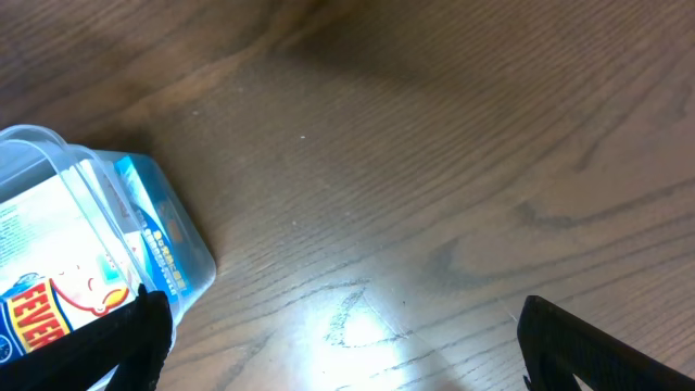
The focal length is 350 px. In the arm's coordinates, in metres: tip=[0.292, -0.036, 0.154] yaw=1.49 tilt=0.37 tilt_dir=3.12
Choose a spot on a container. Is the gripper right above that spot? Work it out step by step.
Container: pixel (65, 163)
Where the gripper would land: (350, 227)
Gap right in the image ~ -0.135 m
Gap up in the image ~ 0.044 m
Image right, in the arm's axes = (cos(yaw), sin(yaw)) = (cos(1.49), sin(1.49)) = (0.081, 0.997)
Image up, in the arm's axes = (-sin(yaw), cos(yaw)) = (-0.997, 0.081)
Move = gap right * image right + gap up * image up = -0.135 * (0.081, 0.997) + 0.044 * (-0.997, 0.081) = (-0.055, -0.131) m
New position = tip + move = (0.292, -0.036) + (-0.055, -0.131) = (0.237, -0.167) m
Length of the move = sqrt((-0.055)**2 + (-0.131)**2) = 0.142 m
Lined up (within 0.02 m)? 0.142 >= 0.02, so no
